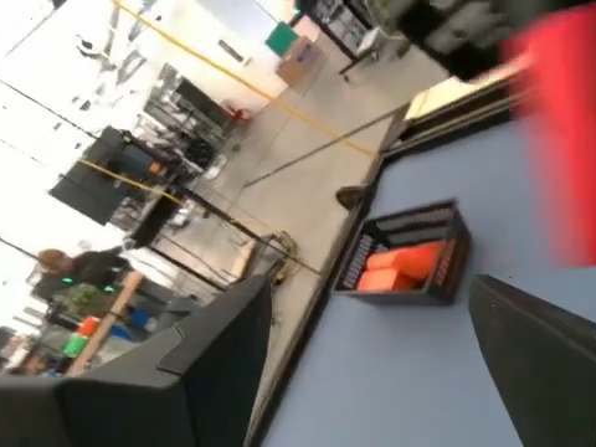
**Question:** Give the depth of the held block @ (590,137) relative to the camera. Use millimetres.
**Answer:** approximately 96 millimetres

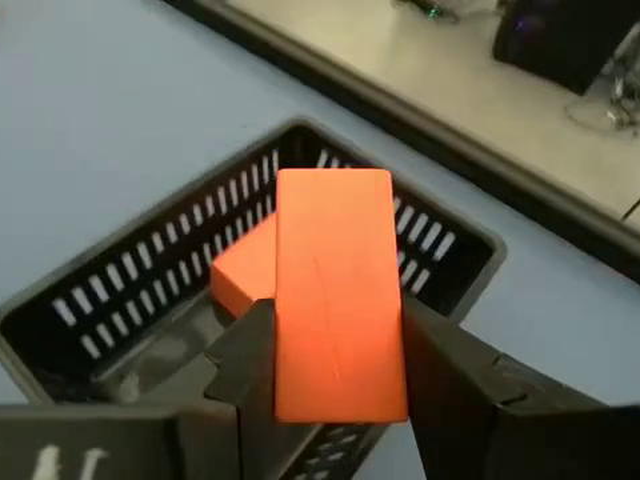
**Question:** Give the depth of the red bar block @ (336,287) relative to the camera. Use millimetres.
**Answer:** approximately 101 millimetres

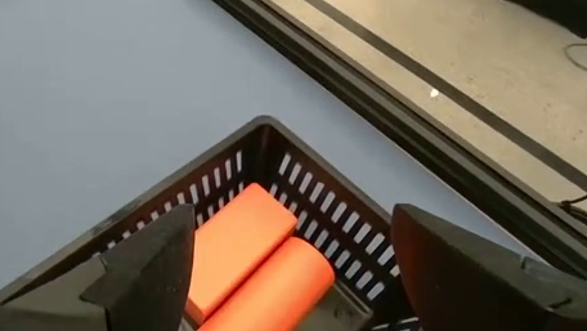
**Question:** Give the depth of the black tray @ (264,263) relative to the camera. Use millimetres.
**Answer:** approximately 189 millimetres

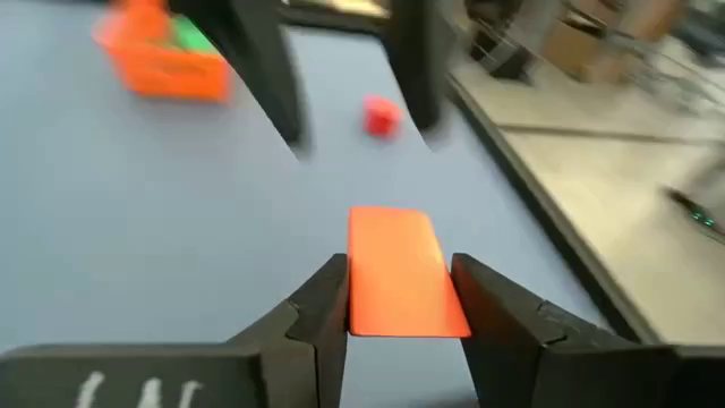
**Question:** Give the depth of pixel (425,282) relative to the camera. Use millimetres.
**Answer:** approximately 97 millimetres

